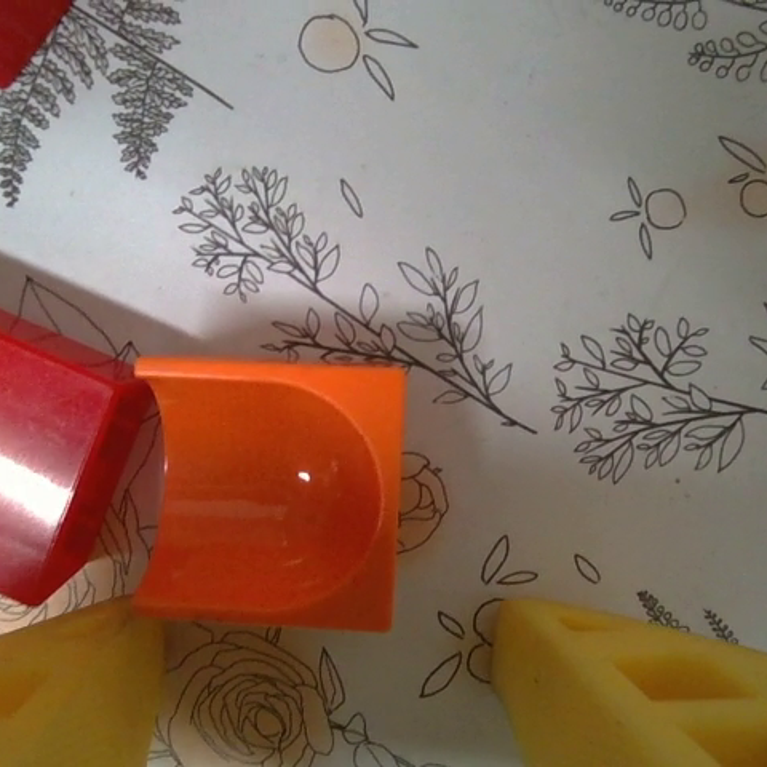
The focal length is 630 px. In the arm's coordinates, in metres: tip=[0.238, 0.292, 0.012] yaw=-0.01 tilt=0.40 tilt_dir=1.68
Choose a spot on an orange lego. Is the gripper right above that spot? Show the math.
Orange lego: pixel (266, 488)
Going straight down, the gripper lands at: (333, 619)
Offset right in the image ~ -0.007 m
Offset up in the image ~ 0.023 m
Image right, in the arm's axes = (cos(yaw), sin(yaw)) = (cos(-0.01), sin(-0.01)) = (1.000, -0.010)
Image up, in the arm's axes = (-sin(yaw), cos(yaw)) = (0.010, 1.000)
Move = offset right * image right + offset up * image up = -0.007 * (1.000, -0.010) + 0.023 * (0.010, 1.000) = (-0.007, 0.023) m
Target = tip + move = (0.238, 0.292) + (-0.007, 0.023) = (0.231, 0.315) m
Length of the move = sqrt((-0.007)**2 + 0.023**2) = 0.024 m
Lined up (within 0.02 m)? 0.024 >= 0.02, so no
